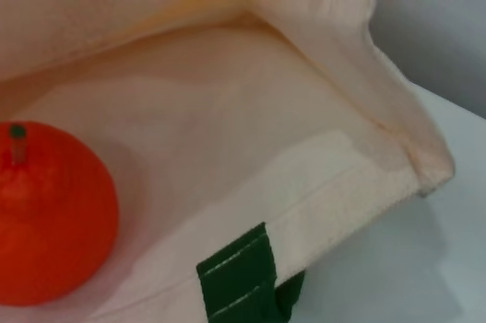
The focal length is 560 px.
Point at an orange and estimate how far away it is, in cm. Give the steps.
Pixel: (44, 201)
Edge pixels: (45, 125), (45, 301)
Apparent size = 301 − 125 = 176 px
Real size ≈ 7.5 cm
Distance from the camera = focal length × real size ÷ apparent size = 560 × 7.5 ÷ 176 = 23.9 cm
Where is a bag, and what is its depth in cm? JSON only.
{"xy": [255, 132], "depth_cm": 27.1}
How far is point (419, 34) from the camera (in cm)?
36.7
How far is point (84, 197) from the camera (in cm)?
23.4
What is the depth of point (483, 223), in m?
0.29
